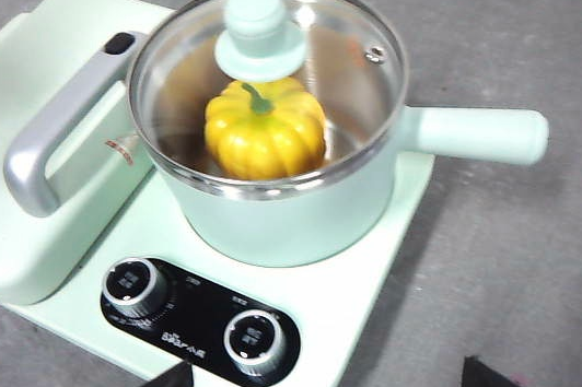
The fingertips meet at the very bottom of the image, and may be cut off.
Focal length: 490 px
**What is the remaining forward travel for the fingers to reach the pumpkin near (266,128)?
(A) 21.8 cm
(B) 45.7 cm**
A

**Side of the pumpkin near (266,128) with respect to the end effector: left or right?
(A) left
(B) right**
A

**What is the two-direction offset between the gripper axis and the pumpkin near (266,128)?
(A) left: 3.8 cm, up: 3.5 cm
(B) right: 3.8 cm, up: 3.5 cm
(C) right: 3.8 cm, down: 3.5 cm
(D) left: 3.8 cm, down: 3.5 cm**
A

